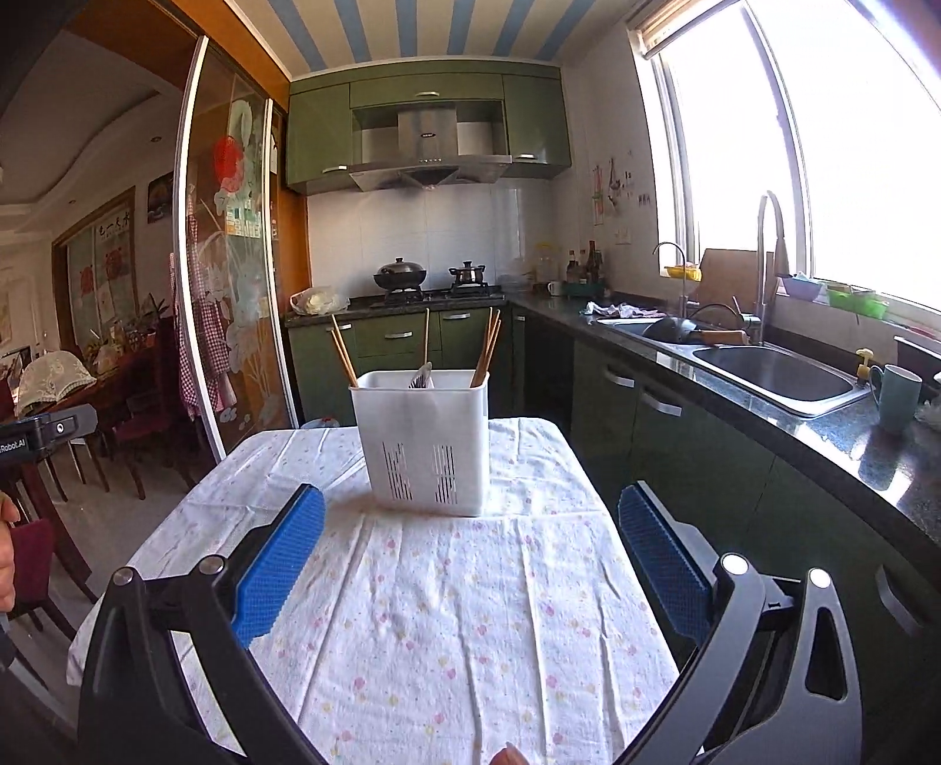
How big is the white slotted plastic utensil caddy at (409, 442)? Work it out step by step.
Actual size ≈ 14.0 cm
Opposite edges: (361, 443), (488, 442)
Size in the image = √((488 - 361)² + (443 - 442)²) = 127 px
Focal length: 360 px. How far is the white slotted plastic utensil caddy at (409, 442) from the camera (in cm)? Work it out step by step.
Distance from the camera = focal length · actual size / size in the image = 360 · 14.0 / 127 = 39.7 cm
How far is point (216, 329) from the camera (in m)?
1.180
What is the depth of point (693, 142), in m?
1.089
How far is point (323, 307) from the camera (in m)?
1.912
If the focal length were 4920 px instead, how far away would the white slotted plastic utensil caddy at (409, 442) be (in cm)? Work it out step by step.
Distance from the camera = focal length · actual size / size in the image = 4920 · 14.0 / 127 = 542.4 cm
